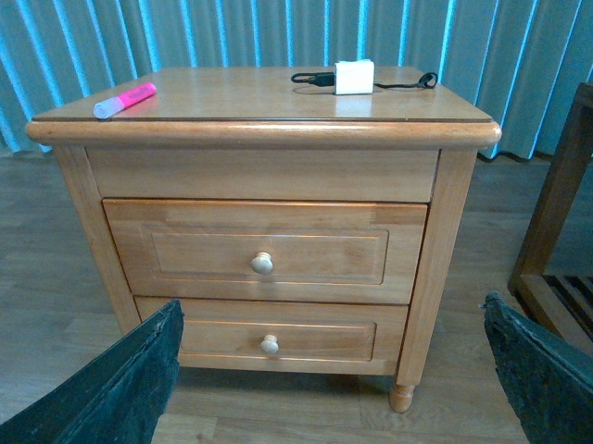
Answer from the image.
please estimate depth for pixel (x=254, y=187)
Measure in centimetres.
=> around 39.9 cm
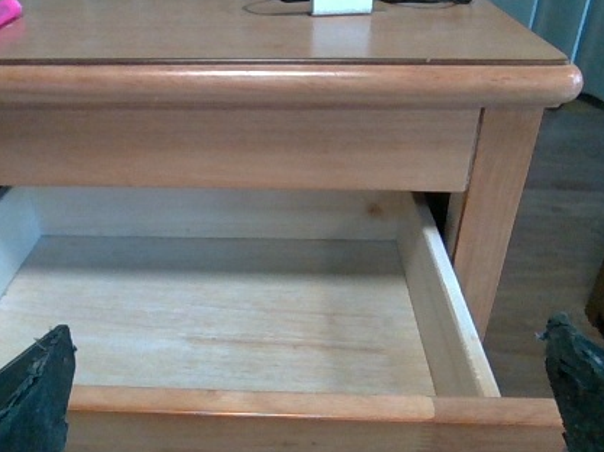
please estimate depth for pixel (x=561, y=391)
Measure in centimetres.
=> around 10.0 cm
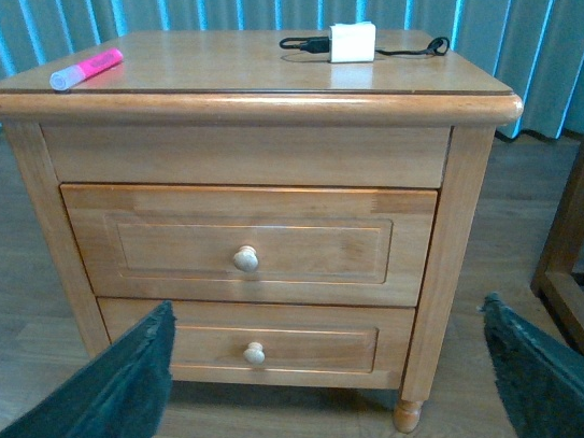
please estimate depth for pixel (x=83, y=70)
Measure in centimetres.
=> around 39.6 cm
